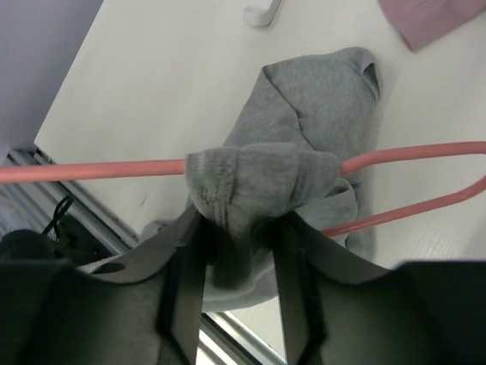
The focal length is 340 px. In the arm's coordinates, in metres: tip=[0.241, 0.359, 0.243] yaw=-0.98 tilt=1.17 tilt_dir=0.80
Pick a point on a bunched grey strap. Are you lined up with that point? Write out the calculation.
Bunched grey strap: pixel (257, 180)
Spot straight below the gripper: (239, 206)
Offset right in the image ≈ 0.023 m
Offset up in the image ≈ 0.004 m
Image right, in the arm's axes = (cos(yaw), sin(yaw)) = (cos(-0.98), sin(-0.98)) = (0.557, -0.830)
Image up, in the arm's axes = (-sin(yaw), cos(yaw)) = (0.830, 0.557)
Move = offset right × image right + offset up × image up = 0.023 × (0.557, -0.830) + 0.004 × (0.830, 0.557) = (0.016, -0.017) m
Target = tip + move = (0.241, 0.359) + (0.016, -0.017) = (0.257, 0.342) m
Distance to move = √(0.016² + (-0.017)²) = 0.023 m
Lined up (within 0.02 m)? 0.023 ≥ 0.02, so no
